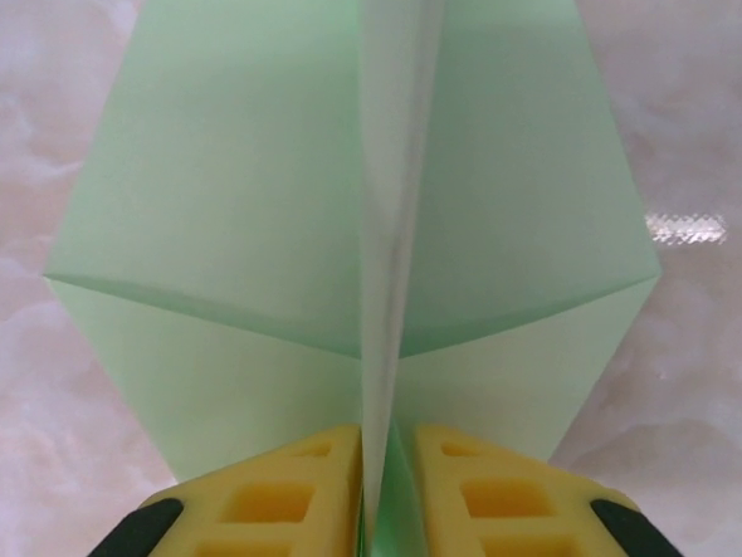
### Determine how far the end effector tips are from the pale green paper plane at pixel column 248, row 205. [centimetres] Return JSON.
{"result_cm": 5.4}

